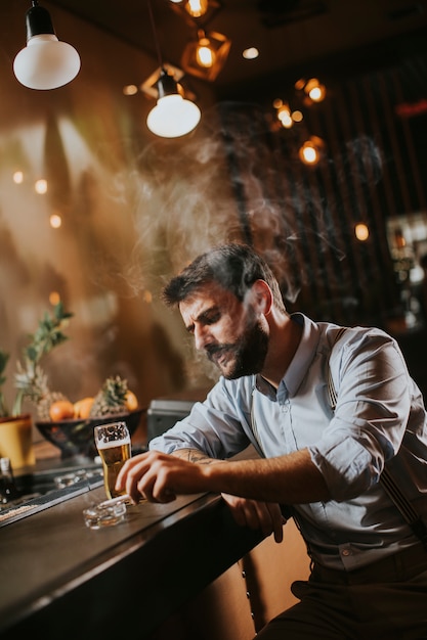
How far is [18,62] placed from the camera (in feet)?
6.20

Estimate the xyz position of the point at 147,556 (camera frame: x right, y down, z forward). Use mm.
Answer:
(-110, 397, 1096)

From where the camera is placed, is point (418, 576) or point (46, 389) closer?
point (418, 576)

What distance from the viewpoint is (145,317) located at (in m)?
3.97

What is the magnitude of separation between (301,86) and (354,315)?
218cm

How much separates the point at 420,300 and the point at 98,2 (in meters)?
3.79

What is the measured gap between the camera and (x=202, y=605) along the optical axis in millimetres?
1479

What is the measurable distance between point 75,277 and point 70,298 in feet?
0.45

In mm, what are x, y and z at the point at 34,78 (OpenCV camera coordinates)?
(-519, -702, 1895)

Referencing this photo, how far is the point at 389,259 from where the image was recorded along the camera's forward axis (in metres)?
6.22

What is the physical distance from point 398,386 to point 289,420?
1.01 feet

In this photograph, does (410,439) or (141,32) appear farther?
(141,32)

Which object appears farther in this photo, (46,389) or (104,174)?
(104,174)

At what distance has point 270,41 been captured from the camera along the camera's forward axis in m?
5.16

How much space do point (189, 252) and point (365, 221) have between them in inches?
154

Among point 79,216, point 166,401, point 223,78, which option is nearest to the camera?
point 166,401

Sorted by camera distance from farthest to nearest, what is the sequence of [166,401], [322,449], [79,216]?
[79,216], [166,401], [322,449]

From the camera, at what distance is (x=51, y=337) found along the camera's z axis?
9.69 feet

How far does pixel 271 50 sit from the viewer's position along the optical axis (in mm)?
5363

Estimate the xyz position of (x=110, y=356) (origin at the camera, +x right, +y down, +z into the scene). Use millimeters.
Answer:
(-599, 211, 3785)

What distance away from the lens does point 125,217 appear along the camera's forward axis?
12.9ft

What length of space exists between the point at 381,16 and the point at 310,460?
15.8 ft

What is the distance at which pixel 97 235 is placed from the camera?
3793 mm
